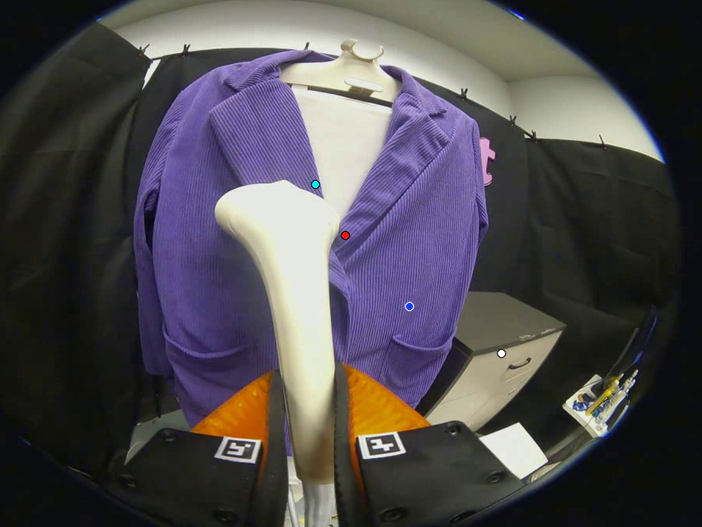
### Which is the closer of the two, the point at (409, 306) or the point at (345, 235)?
The point at (345, 235)

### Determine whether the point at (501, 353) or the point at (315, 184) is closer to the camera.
The point at (315, 184)

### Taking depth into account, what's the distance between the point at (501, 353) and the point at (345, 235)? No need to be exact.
44 cm

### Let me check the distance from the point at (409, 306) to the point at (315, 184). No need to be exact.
19 cm

